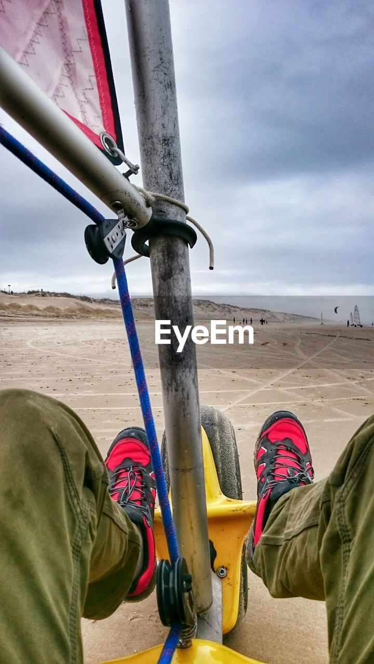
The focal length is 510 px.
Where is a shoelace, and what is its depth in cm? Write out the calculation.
Position in the image: (130, 488)
Edges: (119, 468), (147, 522)
Apparent size = √((147 - 119)² + (522 - 468)²) = 61 px
Physical size ≈ 10.0 cm
Depth = focal length · physical size / apparent size = 510 · 10.0 / 61 = 83.6 cm
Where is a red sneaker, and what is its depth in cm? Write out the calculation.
Position in the image: (135, 497)
Edges: (127, 429), (148, 593)
Apparent size = √((148 - 127)² + (593 - 429)²) = 165 px
Physical size ≈ 27.8 cm
Depth = focal length · physical size / apparent size = 510 · 27.8 / 165 = 85.9 cm
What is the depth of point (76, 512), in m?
0.476
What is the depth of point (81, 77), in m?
0.486
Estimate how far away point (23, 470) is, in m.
0.440
